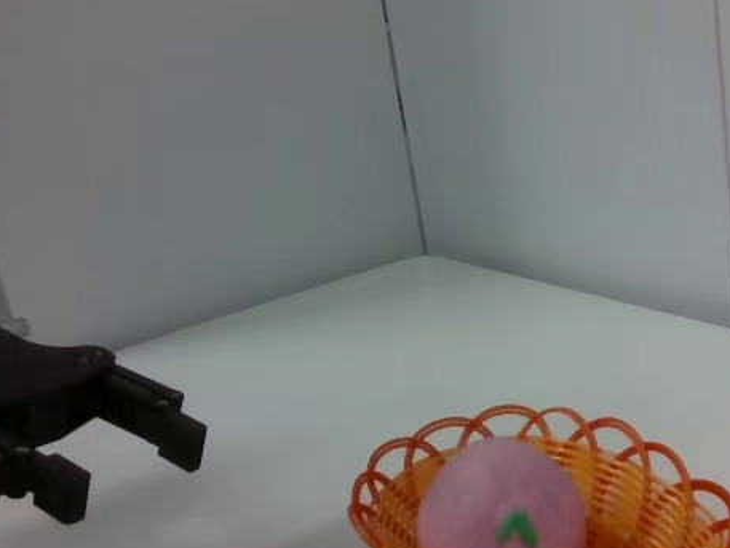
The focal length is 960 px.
Relative to the camera, pixel [628, 472] sits at a depth of forty-one centimetres.
Pixel [444, 448] and pixel [454, 266] differ in depth, and the closer of them is pixel [444, 448].
Pixel [628, 472] and pixel [444, 448] are fifteen centimetres apart.
Along the camera's viewing axis, pixel [103, 536] is fifty-one centimetres out.
